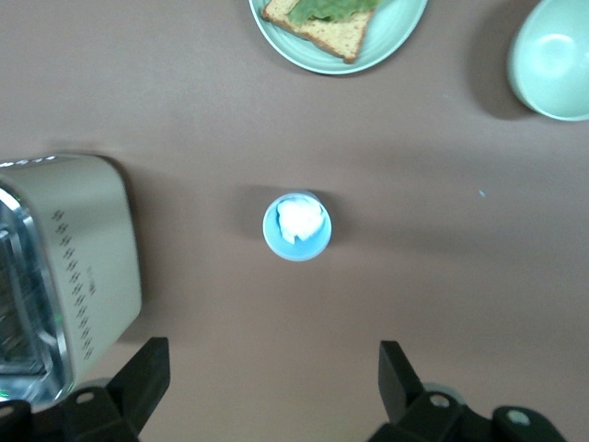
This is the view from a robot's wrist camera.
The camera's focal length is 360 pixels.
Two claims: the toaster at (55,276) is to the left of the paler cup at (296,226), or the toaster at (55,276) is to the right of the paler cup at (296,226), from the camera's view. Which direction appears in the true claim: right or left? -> left
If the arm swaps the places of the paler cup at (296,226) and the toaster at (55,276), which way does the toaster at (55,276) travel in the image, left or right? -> right
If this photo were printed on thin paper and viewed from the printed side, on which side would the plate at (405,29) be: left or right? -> right
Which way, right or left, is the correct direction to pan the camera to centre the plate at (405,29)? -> right
